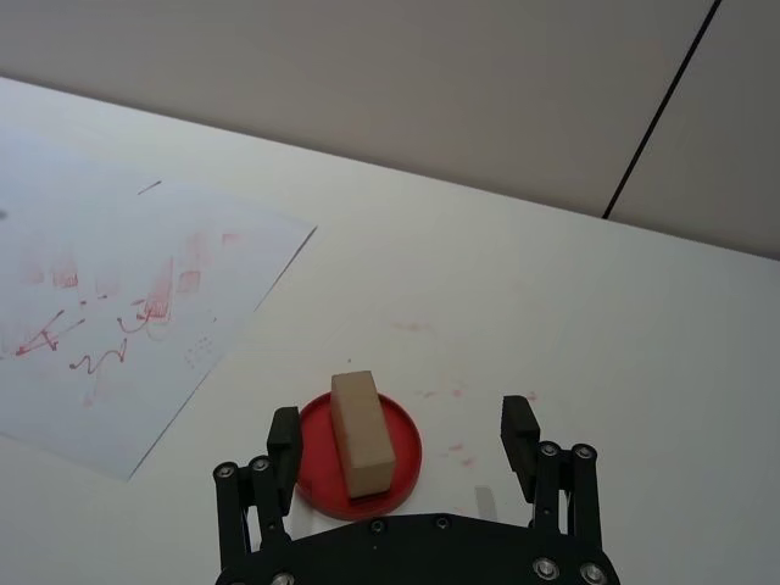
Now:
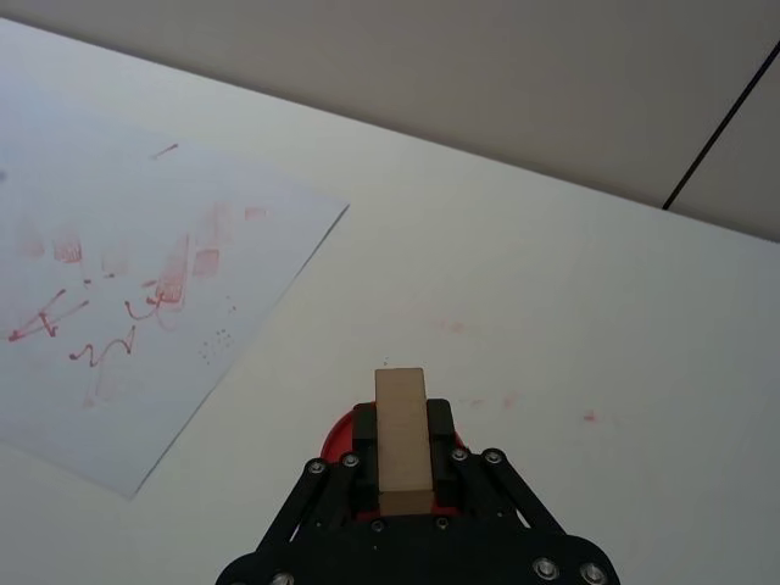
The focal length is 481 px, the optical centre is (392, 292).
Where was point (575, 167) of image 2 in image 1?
[522, 185]
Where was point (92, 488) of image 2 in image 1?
[92, 476]
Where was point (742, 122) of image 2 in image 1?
[660, 139]
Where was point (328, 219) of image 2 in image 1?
[297, 240]
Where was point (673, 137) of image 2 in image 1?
[603, 154]
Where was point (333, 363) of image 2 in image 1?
[303, 362]
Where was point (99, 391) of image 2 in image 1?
[96, 395]
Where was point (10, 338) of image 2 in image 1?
[17, 353]
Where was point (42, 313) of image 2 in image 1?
[43, 331]
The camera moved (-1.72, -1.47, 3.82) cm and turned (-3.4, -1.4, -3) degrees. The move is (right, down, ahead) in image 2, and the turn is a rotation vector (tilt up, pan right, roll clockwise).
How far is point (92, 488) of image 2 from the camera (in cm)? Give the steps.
Match in image 1: (92, 476)
Lens distortion: small
Corrected for the turn = (92, 476) rotated by (3.4, 1.4, 3) degrees = (106, 427)
Shift in y = 427 - 488 = -61 px
Pixels from centre = 427 - 292 = 135 px
Depth = (focal length · move down - pixels from centre · move ahead) / shift = (481 · (-1.47) - 135 · 3.82) / (-61) = (-707.07 - 515.7) / (-61) = -1222.77 / (-61) = 20.0 cm
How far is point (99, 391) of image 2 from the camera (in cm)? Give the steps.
Match in image 1: (96, 395)
Lens distortion: small
Corrected for the turn = (96, 395) rotated by (3.4, 1.4, 3) degrees = (111, 349)
Shift in y = 349 - 391 = -42 px
Pixels from centre = 349 - 292 = 57 px
Depth = (focal length · move down - pixels from centre · move ahead) / shift = (481 · (-1.47) - 57 · 3.82) / (-42) = (-707.07 - 217.74) / (-42) = -924.81 / (-42) = 22.0 cm
